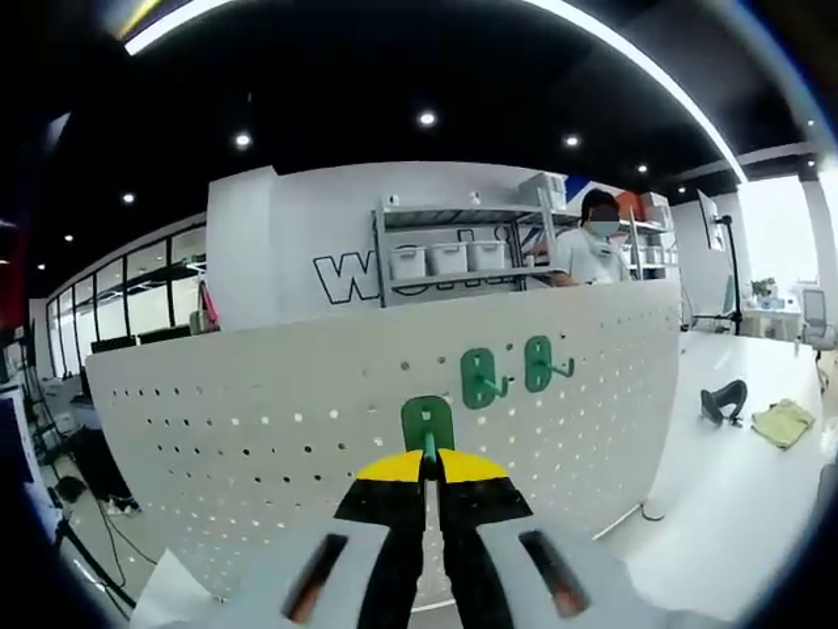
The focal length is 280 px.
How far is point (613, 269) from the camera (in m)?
1.344
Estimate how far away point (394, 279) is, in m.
2.084
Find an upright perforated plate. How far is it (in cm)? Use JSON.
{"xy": [263, 433], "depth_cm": 16.0}
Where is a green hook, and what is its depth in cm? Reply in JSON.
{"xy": [427, 423], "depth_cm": 12.5}
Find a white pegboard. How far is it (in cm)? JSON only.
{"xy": [327, 408], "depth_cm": 16.9}
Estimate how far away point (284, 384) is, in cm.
16.2
